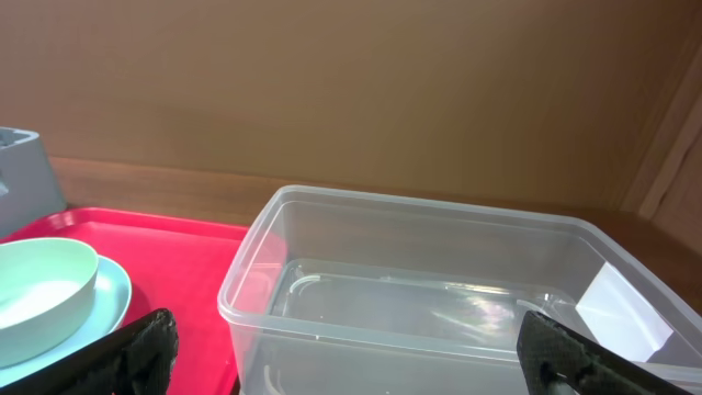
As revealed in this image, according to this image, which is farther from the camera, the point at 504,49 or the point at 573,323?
the point at 504,49

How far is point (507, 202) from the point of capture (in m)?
0.641

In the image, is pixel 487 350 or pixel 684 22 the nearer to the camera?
pixel 487 350

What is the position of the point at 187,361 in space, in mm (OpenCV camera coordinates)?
(-129, 133, 284)

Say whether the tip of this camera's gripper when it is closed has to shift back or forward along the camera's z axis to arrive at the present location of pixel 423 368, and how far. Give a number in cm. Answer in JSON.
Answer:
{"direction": "forward", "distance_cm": 11.4}

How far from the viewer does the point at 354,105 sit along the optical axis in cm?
57.4

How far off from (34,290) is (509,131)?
2.121 feet

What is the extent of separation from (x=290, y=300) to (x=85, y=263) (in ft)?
0.628

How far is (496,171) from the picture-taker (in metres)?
0.622

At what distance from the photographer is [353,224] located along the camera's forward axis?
369 mm

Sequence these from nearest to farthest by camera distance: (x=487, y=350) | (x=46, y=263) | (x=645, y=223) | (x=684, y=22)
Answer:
(x=487, y=350)
(x=46, y=263)
(x=684, y=22)
(x=645, y=223)

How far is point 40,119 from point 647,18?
0.962m

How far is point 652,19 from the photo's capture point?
512mm

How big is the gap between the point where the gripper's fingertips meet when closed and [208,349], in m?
0.250

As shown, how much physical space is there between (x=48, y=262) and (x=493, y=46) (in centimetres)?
61.0

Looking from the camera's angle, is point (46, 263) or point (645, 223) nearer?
point (46, 263)

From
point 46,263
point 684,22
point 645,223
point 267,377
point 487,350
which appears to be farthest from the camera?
point 645,223

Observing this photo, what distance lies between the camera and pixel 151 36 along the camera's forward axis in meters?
0.530

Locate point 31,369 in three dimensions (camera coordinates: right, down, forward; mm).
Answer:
(-234, 128, 262)

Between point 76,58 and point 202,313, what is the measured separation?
481mm

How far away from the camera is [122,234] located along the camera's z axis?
1.394ft

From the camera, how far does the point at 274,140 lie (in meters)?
0.602

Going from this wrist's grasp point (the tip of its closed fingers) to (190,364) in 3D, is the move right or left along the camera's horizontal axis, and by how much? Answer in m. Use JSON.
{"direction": "left", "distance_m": 0.125}

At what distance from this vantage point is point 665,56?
533 millimetres

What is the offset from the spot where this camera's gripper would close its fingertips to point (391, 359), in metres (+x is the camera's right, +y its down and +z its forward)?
(0.025, 0.060, 0.112)

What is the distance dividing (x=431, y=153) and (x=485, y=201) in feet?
0.442

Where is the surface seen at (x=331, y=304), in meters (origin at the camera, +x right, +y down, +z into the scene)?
(-0.016, 0.109, 0.358)
